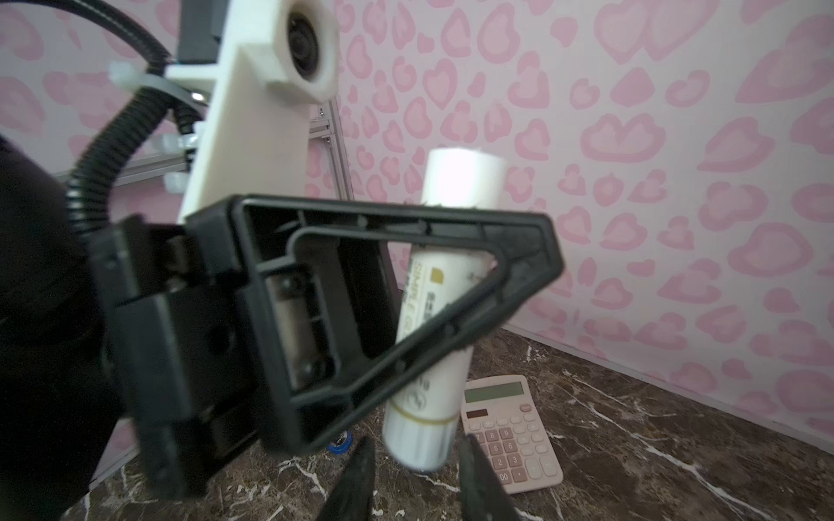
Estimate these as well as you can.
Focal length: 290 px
[request] Gripper-to-pink calculator @ <509, 433> alignment offset, please. In centimeters, please. Count left and up as positive.
[reply] -14.6, -32.4
[request] I need to line up with the white glue stick @ <444, 189>. How far sideways (centimeters)? Use signs: + is left.
[reply] -1.0
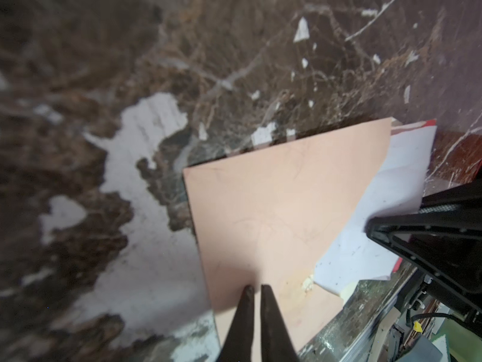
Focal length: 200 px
[request] Gripper-to-envelope @ <272, 204> alignment offset, please. In centimeters, please. Count left and up as positive.
[reply] -0.8, +3.9
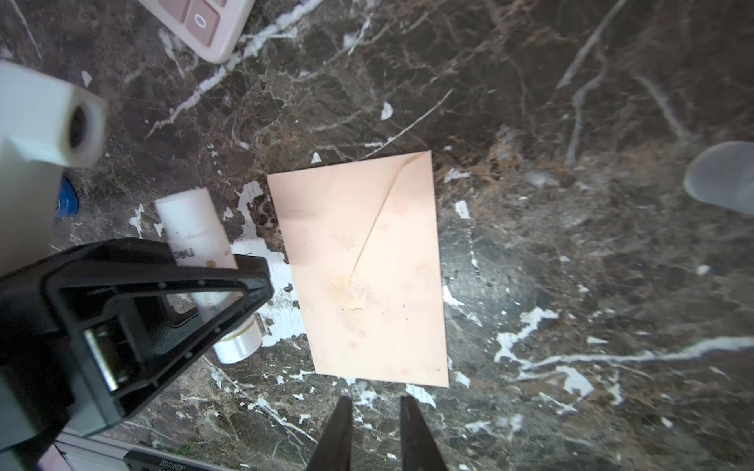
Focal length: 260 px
[request] Gripper-to-white glue stick @ <204, 261> alignment offset, please. In centimeters, please. Positive means left and up.
[reply] +8.4, +1.7
